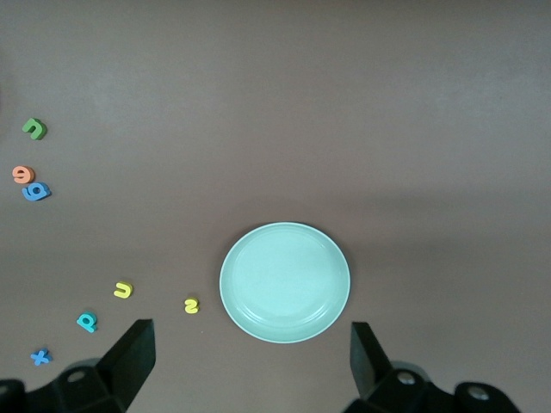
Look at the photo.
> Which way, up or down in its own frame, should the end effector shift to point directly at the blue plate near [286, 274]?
The gripper should go down.
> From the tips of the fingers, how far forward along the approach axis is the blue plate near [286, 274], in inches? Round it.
About 14 in along the axis.
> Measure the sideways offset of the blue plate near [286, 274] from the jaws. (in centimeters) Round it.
Something like 3 cm right.
